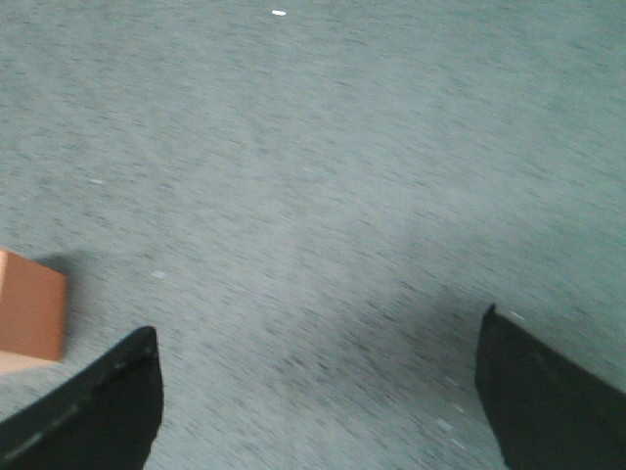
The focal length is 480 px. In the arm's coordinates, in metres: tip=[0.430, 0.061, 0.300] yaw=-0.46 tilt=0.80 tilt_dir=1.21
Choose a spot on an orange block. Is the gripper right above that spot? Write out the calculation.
Orange block: pixel (33, 289)
Going straight down, the gripper lands at: (356, 411)
Gap right in the picture ≈ -0.193 m
Gap up in the picture ≈ 0.073 m
Picture right, in the arm's axes = (cos(yaw), sin(yaw)) = (cos(-0.46), sin(-0.46)) = (0.896, -0.444)
Picture up, in the arm's axes = (-sin(yaw), cos(yaw)) = (0.444, 0.896)
Move = gap right · picture right + gap up · picture up = -0.193 · (0.896, -0.444) + 0.073 · (0.444, 0.896) = (-0.141, 0.151) m
Goal = tip + move = (0.430, 0.061) + (-0.141, 0.151) = (0.289, 0.212) m
Length of the move = √((-0.141)² + 0.151²) = 0.207 m
Lined up (within 0.02 m)? 0.207 ≥ 0.02, so no
